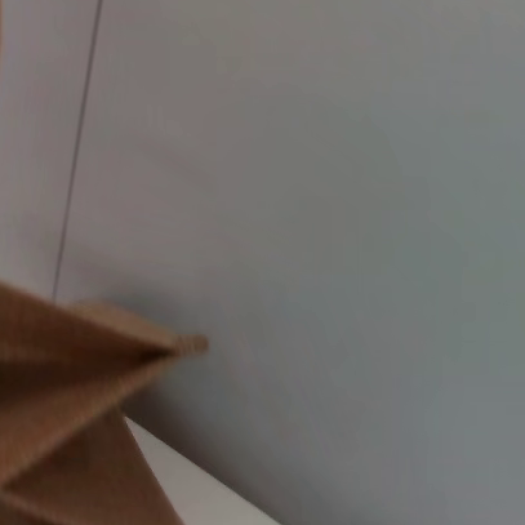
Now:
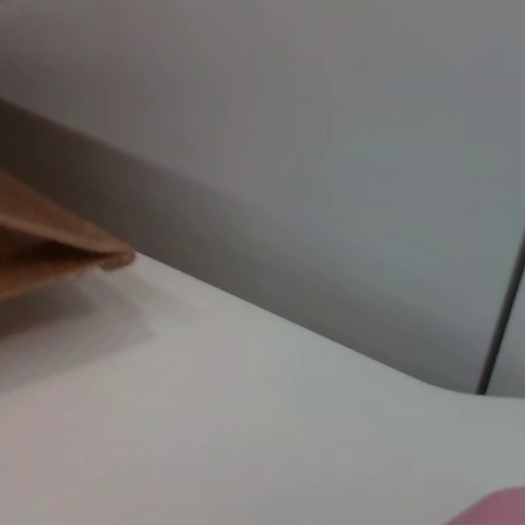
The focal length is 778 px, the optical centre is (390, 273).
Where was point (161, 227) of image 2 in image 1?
[291, 494]
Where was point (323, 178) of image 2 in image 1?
[454, 486]
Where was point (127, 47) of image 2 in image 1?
[298, 340]
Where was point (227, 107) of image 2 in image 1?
[377, 407]
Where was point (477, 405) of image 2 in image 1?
out of view
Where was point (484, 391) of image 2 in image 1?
out of view
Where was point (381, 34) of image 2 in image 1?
out of view
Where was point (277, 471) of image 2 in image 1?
out of view
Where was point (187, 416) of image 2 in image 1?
out of view
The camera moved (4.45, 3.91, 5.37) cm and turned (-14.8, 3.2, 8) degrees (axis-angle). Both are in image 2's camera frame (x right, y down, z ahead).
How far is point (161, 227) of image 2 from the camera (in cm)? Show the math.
Match in image 1: (291, 494)
Lens distortion: small
With the camera's turn undone = (291, 494) rotated by (14.8, -3.2, -8) degrees = (268, 303)
Disparity in x = 268 - 161 = 107 px
Pixels from centre = 268 - 390 = -122 px
Depth = (focal length * move right - pixels from centre * move ahead) / disparity = (778 * 4.45 - (-122) * 5.37) / 107 = (3462.1 - (-655.14)) / 107 = 4117.24 / 107 = 38.5 cm
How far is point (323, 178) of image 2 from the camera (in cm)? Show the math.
Match in image 1: (454, 486)
Lens distortion: small
With the camera's turn undone = (454, 486) rotated by (14.8, -3.2, -8) degrees = (423, 273)
Disparity in x = 423 - 323 = 100 px
Pixels from centre = 423 - 390 = 33 px
Depth = (focal length * move right - pixels from centre * move ahead) / disparity = (778 * 4.45 - 33 * 5.37) / 100 = (3462.1 - 177.21) / 100 = 3284.89 / 100 = 32.8 cm
